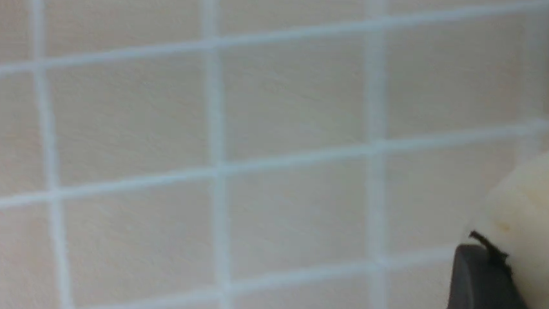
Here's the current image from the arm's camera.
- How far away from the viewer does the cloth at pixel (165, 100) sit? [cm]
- 17.9 centimetres
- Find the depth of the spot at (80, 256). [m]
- 0.186 metres
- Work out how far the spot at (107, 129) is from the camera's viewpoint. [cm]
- 18.1 centimetres
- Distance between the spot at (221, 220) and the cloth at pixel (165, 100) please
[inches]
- 1.6 inches
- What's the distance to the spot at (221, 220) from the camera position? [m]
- 0.184 metres
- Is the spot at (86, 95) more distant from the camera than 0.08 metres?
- Yes
